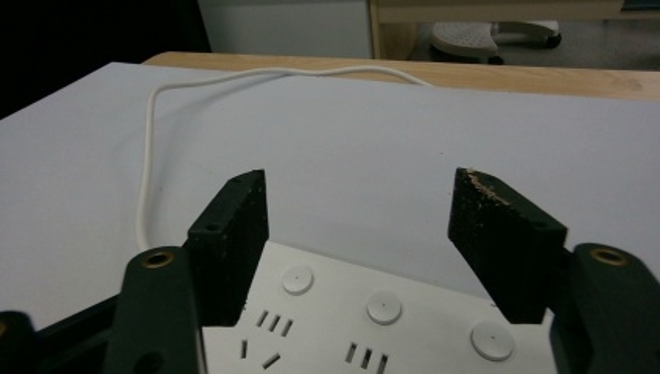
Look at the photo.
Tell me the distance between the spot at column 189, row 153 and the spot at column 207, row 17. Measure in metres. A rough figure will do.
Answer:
1.47 metres
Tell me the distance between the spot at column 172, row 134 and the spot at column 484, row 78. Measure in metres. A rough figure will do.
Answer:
0.34 metres
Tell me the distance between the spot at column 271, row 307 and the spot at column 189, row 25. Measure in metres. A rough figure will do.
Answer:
1.57 metres
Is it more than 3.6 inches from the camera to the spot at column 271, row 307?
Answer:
Yes
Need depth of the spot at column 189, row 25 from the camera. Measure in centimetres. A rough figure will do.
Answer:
142 centimetres
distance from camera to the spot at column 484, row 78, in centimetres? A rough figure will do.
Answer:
36 centimetres
